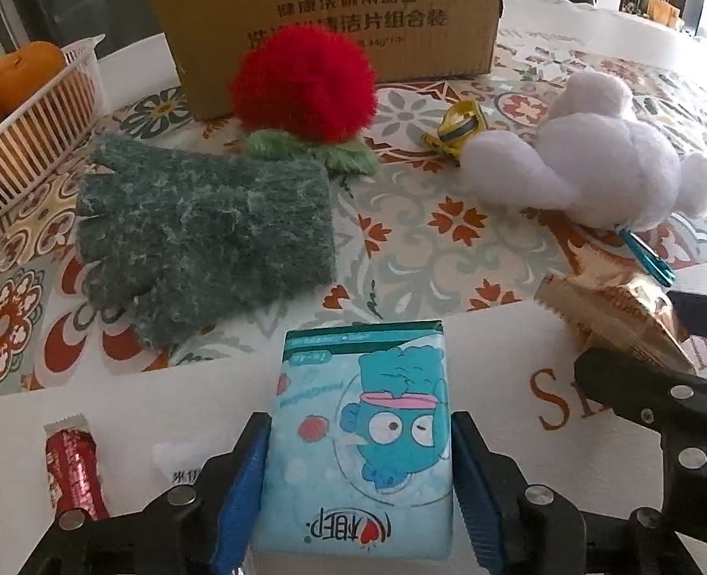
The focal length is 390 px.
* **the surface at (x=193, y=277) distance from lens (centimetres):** 15.1
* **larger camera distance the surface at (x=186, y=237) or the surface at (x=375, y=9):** surface at (x=375, y=9)
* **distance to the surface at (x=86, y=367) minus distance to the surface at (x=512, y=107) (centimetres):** -9.2
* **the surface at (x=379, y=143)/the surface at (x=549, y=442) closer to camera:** surface at (x=549, y=442)
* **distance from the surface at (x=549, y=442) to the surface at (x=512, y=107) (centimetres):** 22.8
